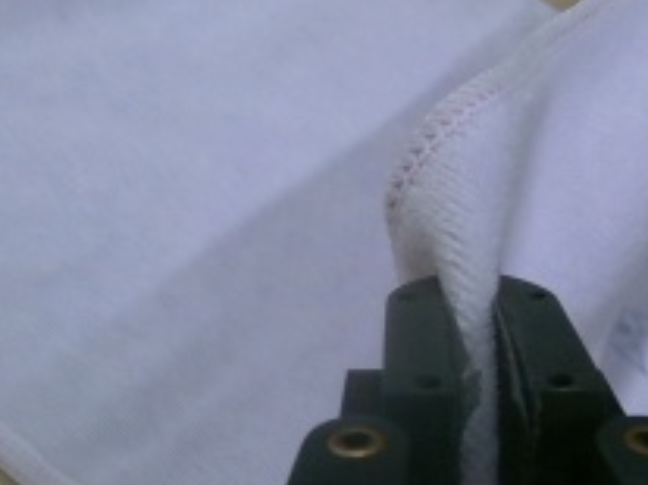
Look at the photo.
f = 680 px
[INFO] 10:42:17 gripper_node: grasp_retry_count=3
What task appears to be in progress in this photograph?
Grasping and handling a cloth.

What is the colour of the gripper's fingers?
The gripper's fingers are black.

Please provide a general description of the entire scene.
A pale, whitish fabric with stitching along its edge fills most of the view. At the lower right, the two dark fingers of a gripper are pinching a fold of the fabric. Small glimpses of a tan surface are visible at the edges of the image.

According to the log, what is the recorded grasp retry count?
3 retries

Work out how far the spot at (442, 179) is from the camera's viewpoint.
0.124 metres.

